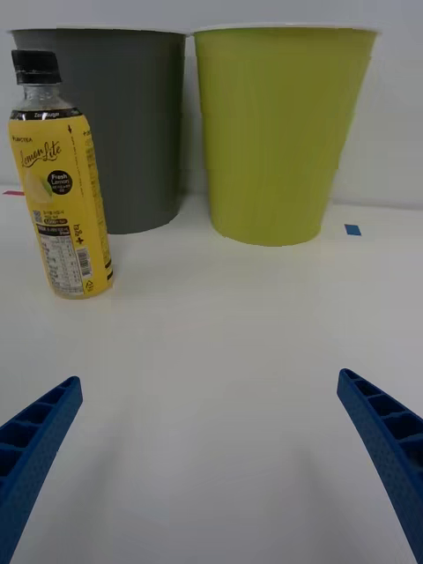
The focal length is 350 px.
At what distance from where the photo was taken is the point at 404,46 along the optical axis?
44.4cm

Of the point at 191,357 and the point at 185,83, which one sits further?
the point at 185,83

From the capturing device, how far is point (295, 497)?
0.19m

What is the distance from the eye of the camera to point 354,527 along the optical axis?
0.586 ft

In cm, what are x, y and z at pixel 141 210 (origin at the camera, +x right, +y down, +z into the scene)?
(-9.1, -9.6, 45.6)

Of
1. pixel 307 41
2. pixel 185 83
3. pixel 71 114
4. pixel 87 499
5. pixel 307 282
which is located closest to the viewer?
pixel 87 499

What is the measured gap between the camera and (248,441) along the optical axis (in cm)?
21.8

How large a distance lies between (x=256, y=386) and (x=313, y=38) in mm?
304

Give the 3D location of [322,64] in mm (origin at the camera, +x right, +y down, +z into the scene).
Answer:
(105, -204, 320)

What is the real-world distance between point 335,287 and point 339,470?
0.20 m

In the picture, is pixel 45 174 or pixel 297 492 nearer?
pixel 297 492

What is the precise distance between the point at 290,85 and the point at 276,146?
0.06 m

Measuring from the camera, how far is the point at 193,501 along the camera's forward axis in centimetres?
18.8

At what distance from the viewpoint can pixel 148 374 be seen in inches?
10.39

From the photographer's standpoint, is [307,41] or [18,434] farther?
[307,41]

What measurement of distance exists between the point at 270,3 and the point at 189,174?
0.25 meters

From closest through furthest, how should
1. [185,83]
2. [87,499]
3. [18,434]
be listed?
1. [18,434]
2. [87,499]
3. [185,83]

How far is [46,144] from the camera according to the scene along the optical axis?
26.0 cm

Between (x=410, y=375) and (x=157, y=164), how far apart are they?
35.7 centimetres

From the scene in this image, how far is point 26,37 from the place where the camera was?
33.9cm

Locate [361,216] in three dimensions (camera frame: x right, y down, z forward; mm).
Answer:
(234, -103, 532)

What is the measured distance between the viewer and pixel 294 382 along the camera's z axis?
25.8 cm

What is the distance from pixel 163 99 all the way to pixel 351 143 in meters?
0.29
